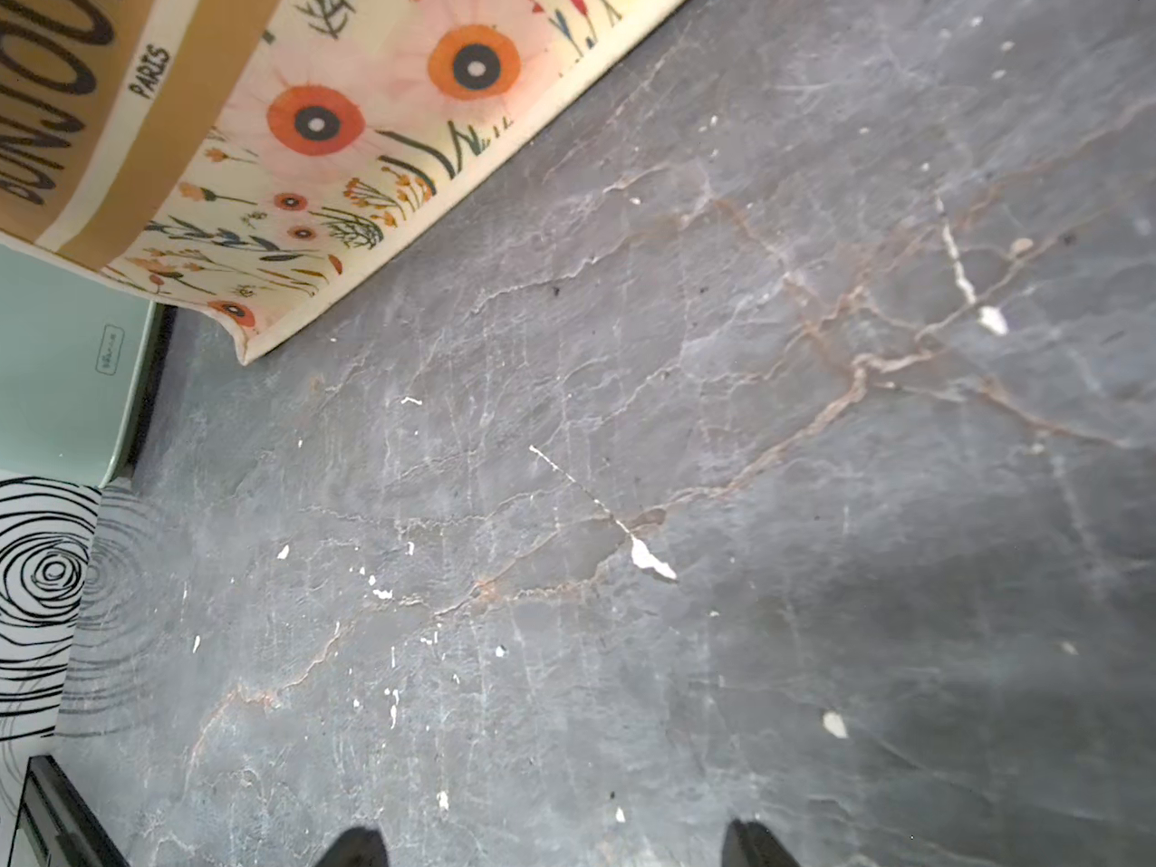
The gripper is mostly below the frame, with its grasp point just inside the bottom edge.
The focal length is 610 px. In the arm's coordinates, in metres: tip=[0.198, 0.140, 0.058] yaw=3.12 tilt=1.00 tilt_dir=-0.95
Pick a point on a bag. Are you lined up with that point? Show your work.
Bag: at (210, 134)
Going straight down, the gripper lands at: (722, 811)
Gap right in the picture ≈ -0.137 m
Gap up in the picture ≈ 0.200 m
Picture right, in the arm's axes = (cos(yaw), sin(yaw)) = (cos(3.12), sin(3.12)) = (-1.000, 0.022)
Picture up, in the arm's axes = (-sin(yaw), cos(yaw)) = (-0.022, -1.000)
Move = gap right × picture right + gap up × picture up = -0.137 × (-1.000, 0.022) + 0.200 × (-0.022, -1.000) = (0.133, -0.203) m
New position = tip + move = (0.198, 0.140) + (0.133, -0.203) = (0.331, -0.063) m
Distance to move = √(0.133² + (-0.203)²) = 0.243 m
Lined up (within 0.02 m)? 0.243 ≥ 0.02, so no
